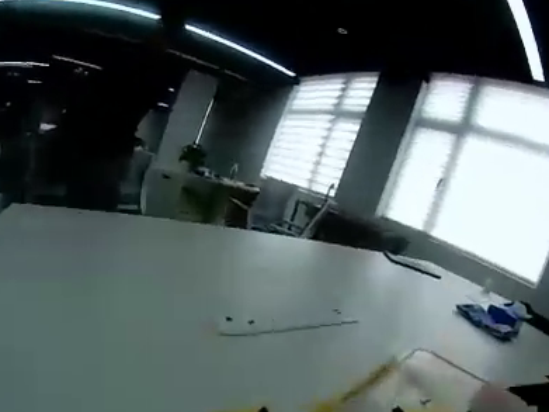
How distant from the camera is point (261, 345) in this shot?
1.178 ft

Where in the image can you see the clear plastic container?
(433, 407)

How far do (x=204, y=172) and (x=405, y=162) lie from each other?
7.959ft

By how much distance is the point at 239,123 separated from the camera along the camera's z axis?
19.028 feet

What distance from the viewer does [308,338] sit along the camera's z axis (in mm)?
408

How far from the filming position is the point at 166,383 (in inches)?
9.49

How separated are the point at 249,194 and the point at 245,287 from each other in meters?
2.756

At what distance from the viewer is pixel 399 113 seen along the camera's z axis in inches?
116.51

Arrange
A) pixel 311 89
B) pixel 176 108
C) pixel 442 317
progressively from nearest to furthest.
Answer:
pixel 442 317 → pixel 311 89 → pixel 176 108

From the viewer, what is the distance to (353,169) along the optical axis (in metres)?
3.317

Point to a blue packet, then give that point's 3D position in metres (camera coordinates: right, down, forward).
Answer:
[489,318], at (0.675, 0.333, 0.711)

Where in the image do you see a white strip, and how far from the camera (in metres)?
(285, 324), 0.439 metres

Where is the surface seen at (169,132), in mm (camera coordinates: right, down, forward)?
(-2085, -1484, 5486)

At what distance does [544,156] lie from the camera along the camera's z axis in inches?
65.63

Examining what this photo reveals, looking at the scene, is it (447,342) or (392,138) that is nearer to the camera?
(447,342)

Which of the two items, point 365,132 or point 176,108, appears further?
point 176,108

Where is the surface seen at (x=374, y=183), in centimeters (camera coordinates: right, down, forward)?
(103.1, -25.8, 301.6)

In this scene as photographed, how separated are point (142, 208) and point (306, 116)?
2732mm

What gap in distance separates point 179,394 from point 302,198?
305.7 centimetres

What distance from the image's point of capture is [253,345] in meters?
0.355
